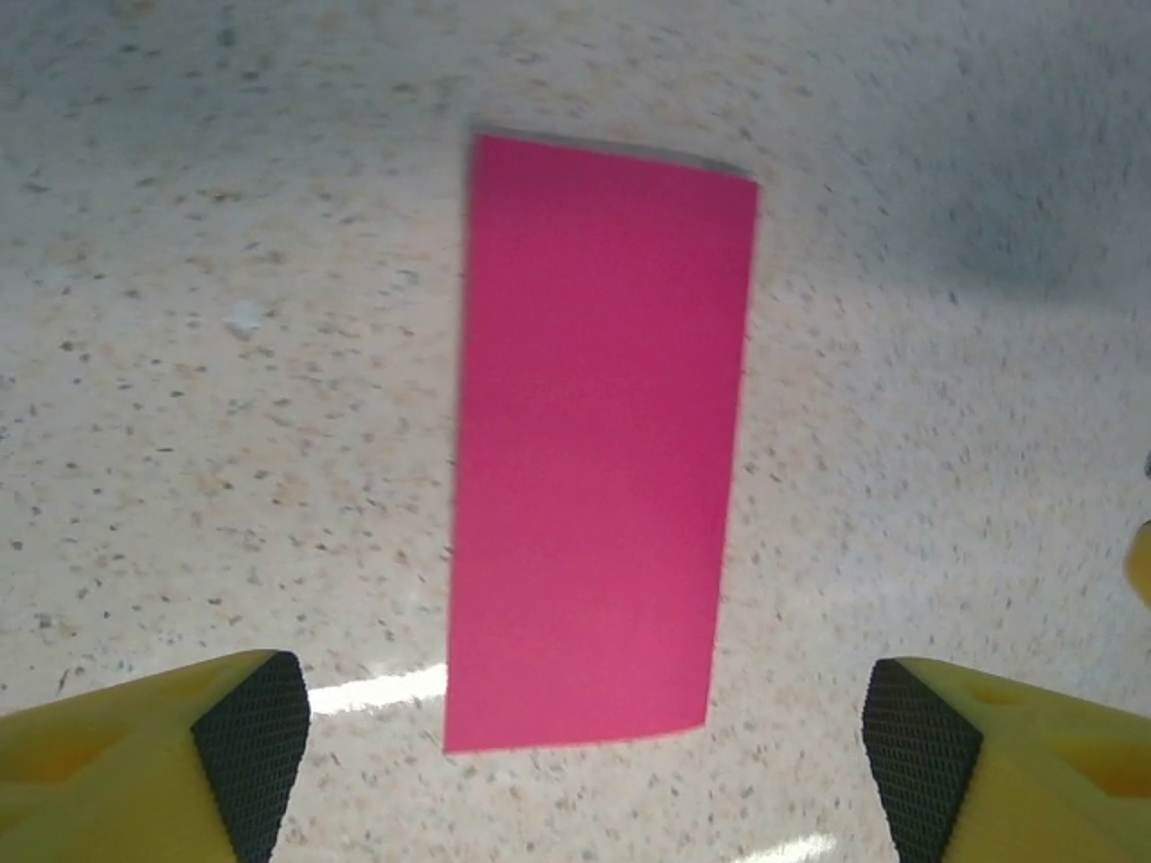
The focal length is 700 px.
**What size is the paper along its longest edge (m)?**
0.196 m

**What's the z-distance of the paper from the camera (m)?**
0.228 m

